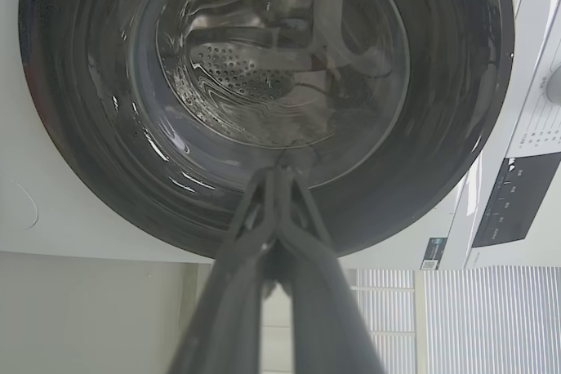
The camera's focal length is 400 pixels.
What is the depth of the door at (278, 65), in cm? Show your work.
Physical size ≈ 49.1 cm
Edge pixels: (24, 65), (510, 65)
Apparent size = 510 - 24 = 486 px
Depth = focal length × physical size / apparent size = 400 × 49.1 / 486 = 40.4 cm
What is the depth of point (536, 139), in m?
0.49
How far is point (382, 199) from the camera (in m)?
0.49
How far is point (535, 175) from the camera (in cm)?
52.1
